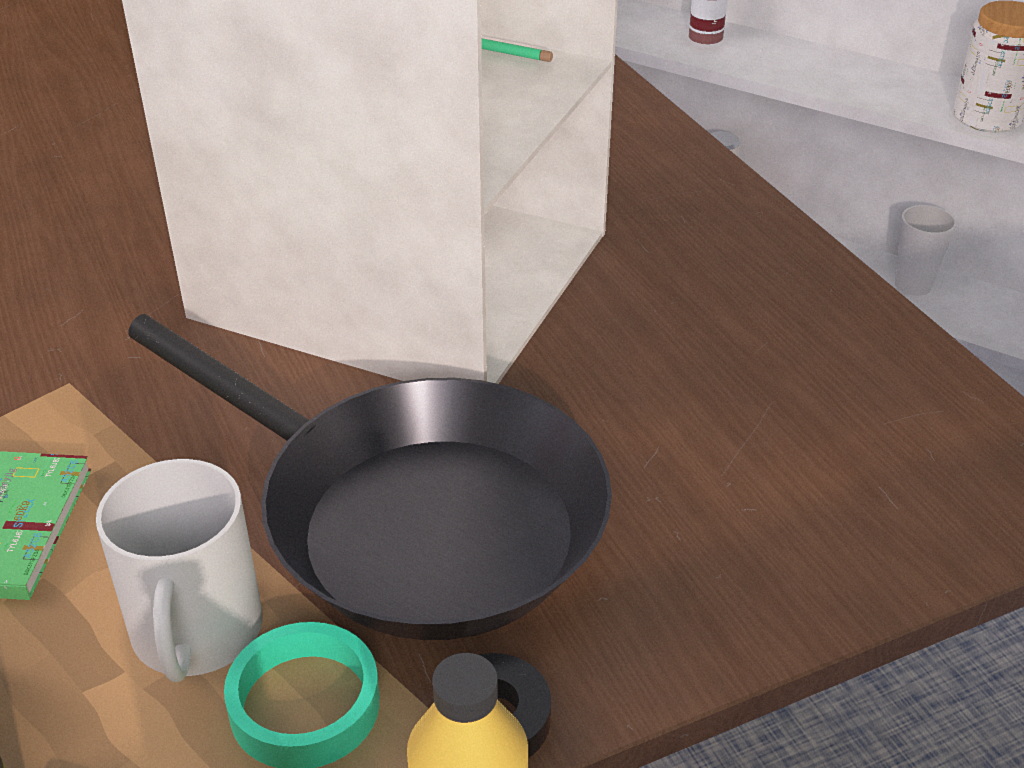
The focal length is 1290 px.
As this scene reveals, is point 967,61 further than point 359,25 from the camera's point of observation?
Yes

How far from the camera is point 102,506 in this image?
784 mm

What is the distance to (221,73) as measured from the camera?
932 millimetres

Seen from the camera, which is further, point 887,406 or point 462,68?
point 887,406

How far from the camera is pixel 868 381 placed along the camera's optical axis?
1.05 meters

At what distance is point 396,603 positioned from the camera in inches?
33.88

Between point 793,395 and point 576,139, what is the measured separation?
0.31 meters

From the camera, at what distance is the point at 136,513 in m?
0.82

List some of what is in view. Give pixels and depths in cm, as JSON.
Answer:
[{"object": "pan", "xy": [420, 496], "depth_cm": 93.8}]

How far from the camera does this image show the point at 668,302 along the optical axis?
1129mm

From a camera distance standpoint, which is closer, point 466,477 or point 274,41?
point 274,41

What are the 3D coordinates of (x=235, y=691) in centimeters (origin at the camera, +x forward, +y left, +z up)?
(78.1, 16.8, -18.6)

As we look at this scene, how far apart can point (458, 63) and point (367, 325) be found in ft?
0.84

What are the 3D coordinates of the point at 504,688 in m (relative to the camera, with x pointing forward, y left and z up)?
(0.798, 0.005, -0.189)

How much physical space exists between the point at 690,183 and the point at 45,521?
69.8cm

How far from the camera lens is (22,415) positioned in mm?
1013

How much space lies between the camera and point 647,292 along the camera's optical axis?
1141 millimetres

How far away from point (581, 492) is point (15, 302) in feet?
1.80
